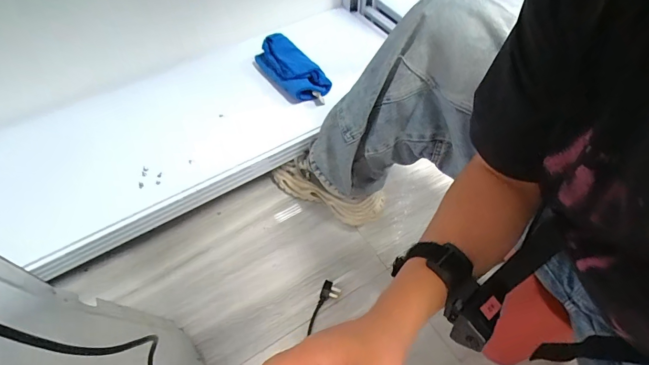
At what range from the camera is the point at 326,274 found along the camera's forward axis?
74.6 cm

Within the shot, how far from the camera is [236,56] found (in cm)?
98.5

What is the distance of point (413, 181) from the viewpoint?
35.08 inches

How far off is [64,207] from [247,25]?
689 millimetres

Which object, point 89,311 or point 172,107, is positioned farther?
point 172,107

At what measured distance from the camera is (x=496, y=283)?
0.345 m

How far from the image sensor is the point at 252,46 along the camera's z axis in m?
0.989

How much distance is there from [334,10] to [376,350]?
1007mm

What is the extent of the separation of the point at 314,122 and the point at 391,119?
0.717 m

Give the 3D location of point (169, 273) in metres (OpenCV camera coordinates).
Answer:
(-0.323, 0.190, 0.762)

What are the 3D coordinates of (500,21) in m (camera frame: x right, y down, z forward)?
(0.207, -0.190, 0.432)

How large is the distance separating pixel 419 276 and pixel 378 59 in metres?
0.350

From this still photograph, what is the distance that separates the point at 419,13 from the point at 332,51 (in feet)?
2.394

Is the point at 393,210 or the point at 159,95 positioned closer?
the point at 393,210

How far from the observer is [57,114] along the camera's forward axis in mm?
839

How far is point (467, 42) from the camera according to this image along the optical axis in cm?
43.6

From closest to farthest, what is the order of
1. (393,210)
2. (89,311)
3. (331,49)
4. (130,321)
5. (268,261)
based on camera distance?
(89,311), (130,321), (268,261), (393,210), (331,49)

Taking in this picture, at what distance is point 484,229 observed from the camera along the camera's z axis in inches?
14.58

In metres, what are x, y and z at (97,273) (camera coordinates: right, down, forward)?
(-0.460, 0.184, 0.743)

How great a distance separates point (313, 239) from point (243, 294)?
18.3 cm

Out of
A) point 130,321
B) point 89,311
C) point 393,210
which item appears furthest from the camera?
point 393,210

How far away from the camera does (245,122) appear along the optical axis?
1140 millimetres

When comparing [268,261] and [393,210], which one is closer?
[268,261]
